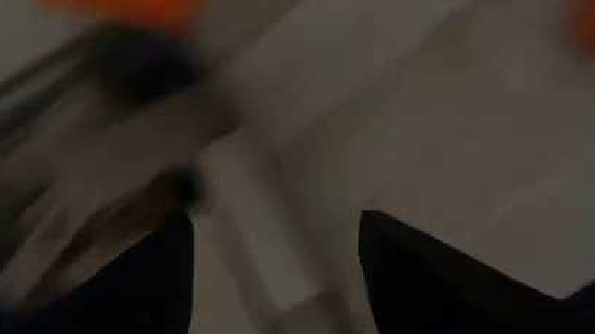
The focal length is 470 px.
- d(the spot at (322,291), the spot at (303,326)) (m): 0.017
- camera depth of the spot at (259,153) (m): 0.228
- the spot at (303,326) camera distance (m): 0.194
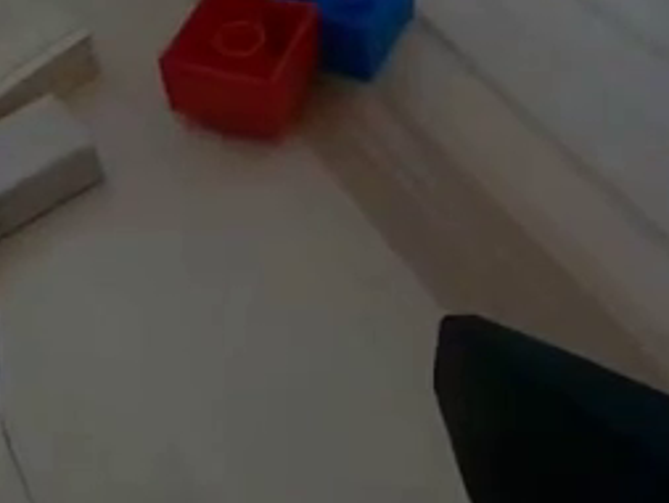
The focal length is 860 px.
- d(the spot at (189,451), the spot at (553,411)) (m): 0.106
- camera depth of the spot at (641,313) (m): 0.197
- the spot at (445,168) camera distance (m): 0.221
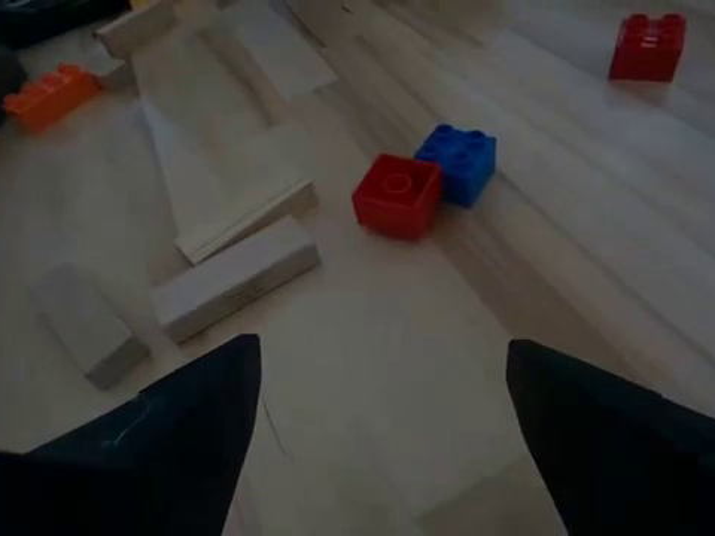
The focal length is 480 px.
- d(the spot at (313,128), the spot at (365,81)) (m): 0.057
- camera depth of the spot at (365,81) (m): 0.329
- the spot at (313,128) camera distance (m): 0.303
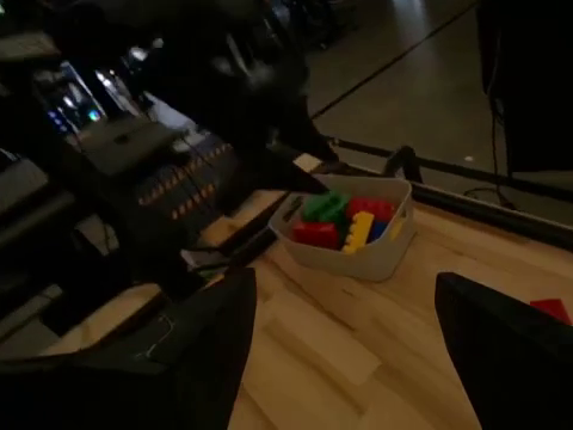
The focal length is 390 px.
- d(the spot at (382,276), the spot at (396,366)) (m): 0.129
- camera depth of the spot at (396,366) (m): 0.434
- the spot at (405,43) camera distance (m): 3.786
